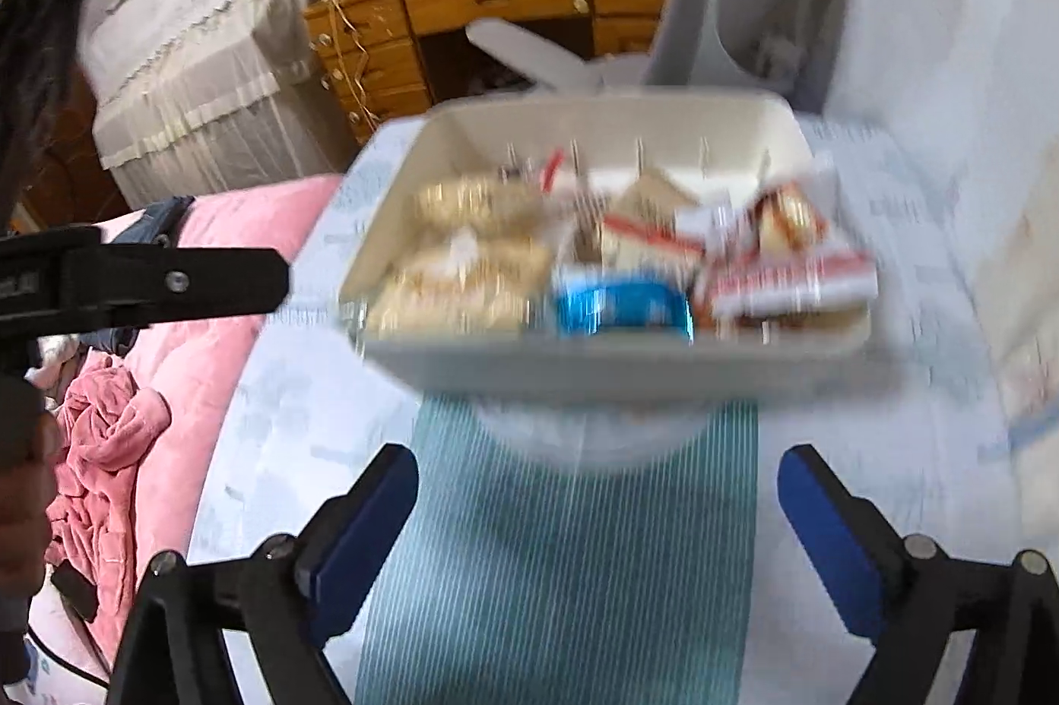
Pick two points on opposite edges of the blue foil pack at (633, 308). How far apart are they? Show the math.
Physical size ≈ 7.6 cm
Opposite edges: (555, 306), (689, 310)
Apparent size = sqrt((689 - 555)^2 + (310 - 306)^2) = 134 px
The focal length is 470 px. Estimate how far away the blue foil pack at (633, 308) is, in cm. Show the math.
Distance from the camera = focal length * physical size / apparent size = 470 * 7.6 / 134 = 26.7 cm
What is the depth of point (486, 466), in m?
0.288
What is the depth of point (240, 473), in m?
0.287
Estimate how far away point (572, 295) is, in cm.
26.0
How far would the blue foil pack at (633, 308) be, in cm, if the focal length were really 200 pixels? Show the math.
Distance from the camera = focal length * physical size / apparent size = 200 * 7.6 / 134 = 11.3 cm
